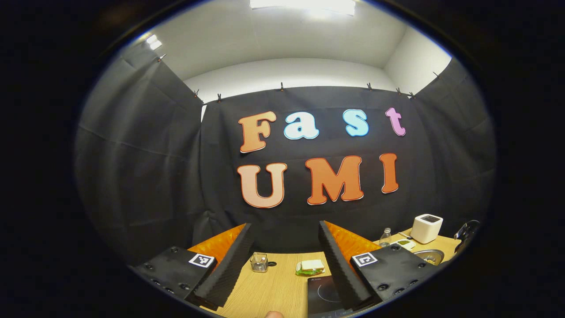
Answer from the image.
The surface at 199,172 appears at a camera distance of 86.8 cm.
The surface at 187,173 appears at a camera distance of 73.8 cm.
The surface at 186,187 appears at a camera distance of 69.6 cm.
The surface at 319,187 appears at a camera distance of 78.9 cm.
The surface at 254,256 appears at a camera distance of 55.1 cm.
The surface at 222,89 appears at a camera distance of 177.5 cm.
